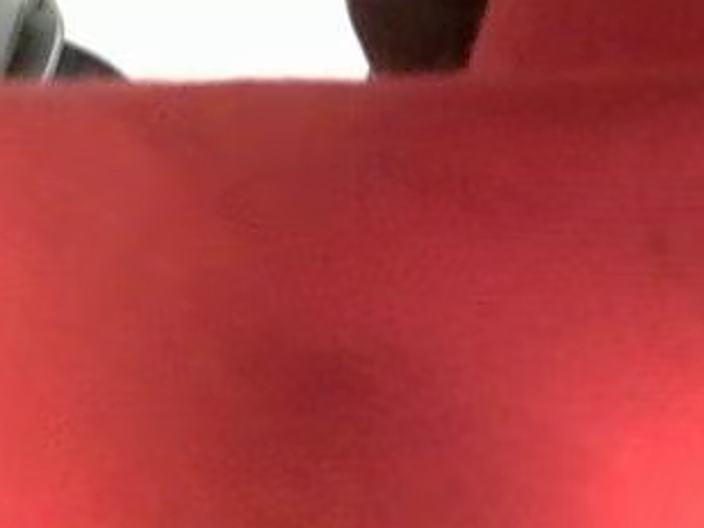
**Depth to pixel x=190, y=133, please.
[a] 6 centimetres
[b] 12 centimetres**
[a]

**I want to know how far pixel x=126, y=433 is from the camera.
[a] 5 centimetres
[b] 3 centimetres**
[a]

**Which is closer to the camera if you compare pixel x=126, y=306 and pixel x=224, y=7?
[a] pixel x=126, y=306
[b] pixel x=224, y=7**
[a]

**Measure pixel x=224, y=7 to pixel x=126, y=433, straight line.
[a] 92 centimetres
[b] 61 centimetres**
[b]

